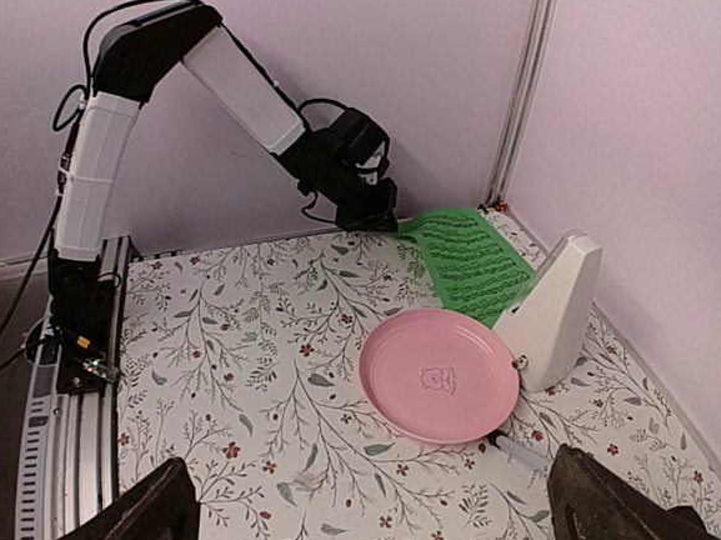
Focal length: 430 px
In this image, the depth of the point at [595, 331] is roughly 58.8 centimeters.
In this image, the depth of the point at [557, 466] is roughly 9.5 centimeters.
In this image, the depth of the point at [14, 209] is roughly 55.5 centimeters.
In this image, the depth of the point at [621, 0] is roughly 46.6 centimeters.
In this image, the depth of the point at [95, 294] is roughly 54.9 centimeters.
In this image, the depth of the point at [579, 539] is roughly 7.8 centimeters.
